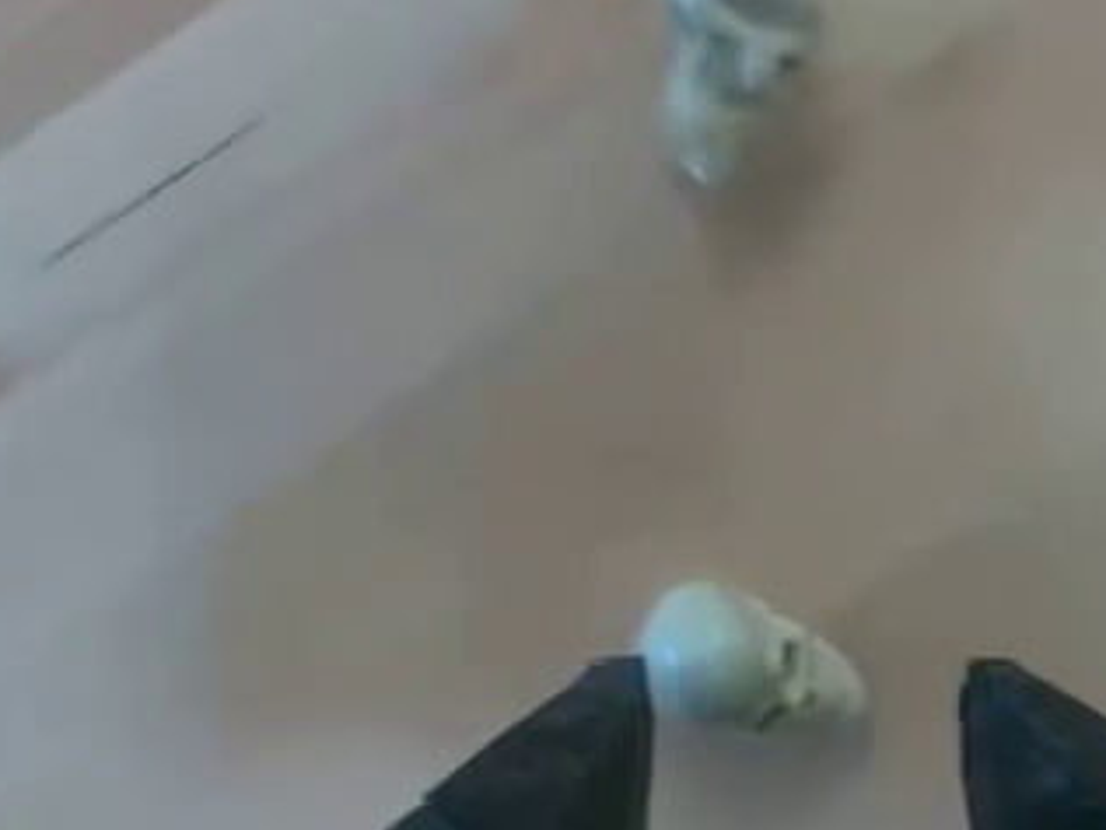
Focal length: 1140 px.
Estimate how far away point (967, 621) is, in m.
0.126
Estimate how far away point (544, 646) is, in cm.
12.5
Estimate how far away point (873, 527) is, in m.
0.124
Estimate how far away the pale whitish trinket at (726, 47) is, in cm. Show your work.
True size ≈ 1.4 cm
Edge pixels: (673, 47), (813, 47)
Size in the image = 813 - 673 = 140 px
Depth = focal length × true size / size in the image = 1140 × 1.4 / 140 = 11.4 cm
